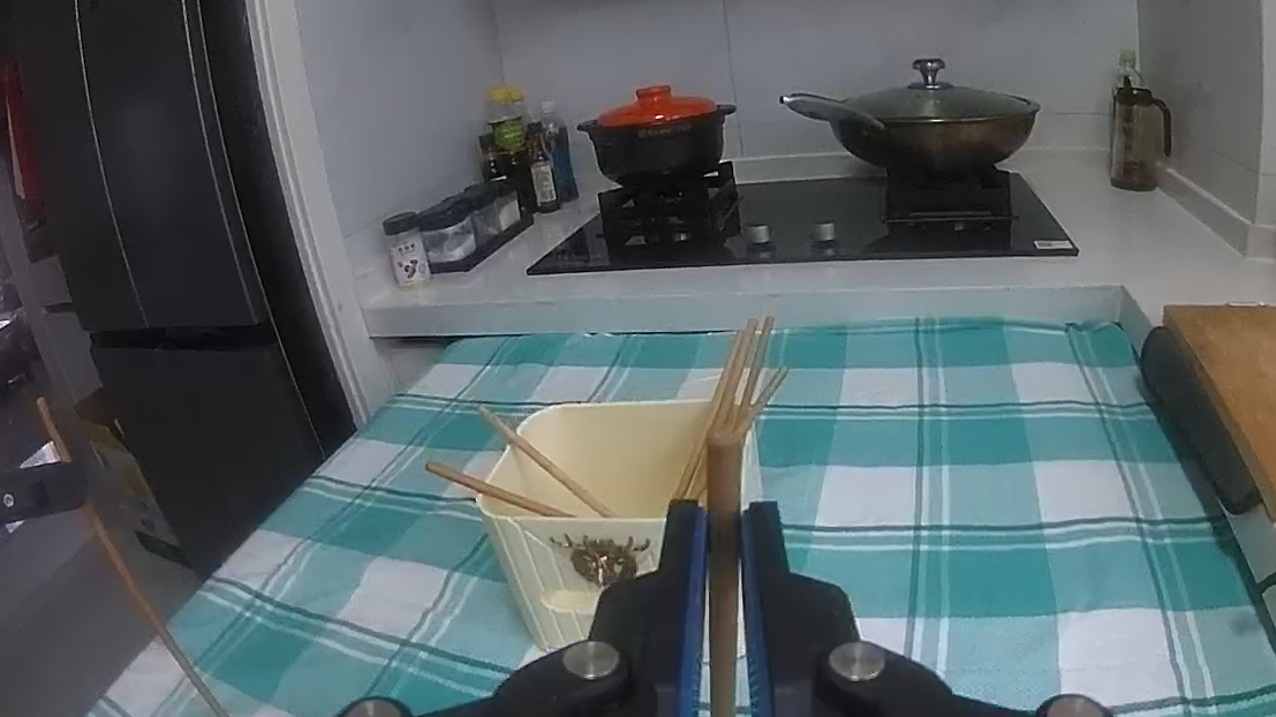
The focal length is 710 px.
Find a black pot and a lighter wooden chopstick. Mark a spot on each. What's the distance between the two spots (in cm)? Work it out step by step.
Black pot: at (657, 150), depth ≈ 103.3 cm
Lighter wooden chopstick: at (560, 478), depth ≈ 45.2 cm
Gap in the image plane ≈ 36.8 cm
Depth gap = 103.3 - 45.2 = 58.1 cm
Distance = √(gap in the image plane² + depth gap²) = √(36.8² + 58.1²) = 68.8 cm
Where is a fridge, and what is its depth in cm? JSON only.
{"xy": [164, 208], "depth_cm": 93.9}
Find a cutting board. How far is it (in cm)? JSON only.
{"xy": [1271, 385], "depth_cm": 45.0}
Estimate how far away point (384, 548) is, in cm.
55.2
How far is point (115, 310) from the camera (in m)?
1.11
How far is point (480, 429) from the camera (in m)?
0.73
